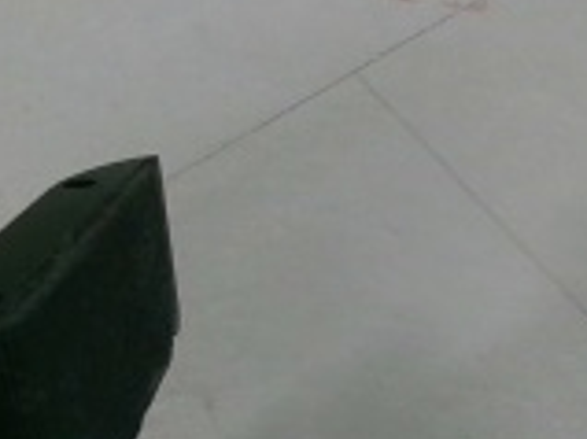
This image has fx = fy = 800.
### Is the point at (323, 197) less than 14 inches out from the lens? True or false?
True

### From where this photo was taken, how far away is the point at (193, 230)?
Around 6 inches.

### How much more distant from the viewpoint is the point at (131, 145) than the point at (68, 411)?
The point at (131, 145) is 3 inches farther back.

### Please tell me whether the point at (138, 308) or the point at (304, 5) is farther from the camera.
It would be the point at (304, 5).

### How far away from the viewer does the point at (49, 127) sit?
That's 7 inches.

### Distance from the point at (68, 411) to the point at (193, 230)?
About 3 inches apart.

### Could you work out the distance between the point at (131, 145) and the point at (304, 5)?
Looks like 2 inches.

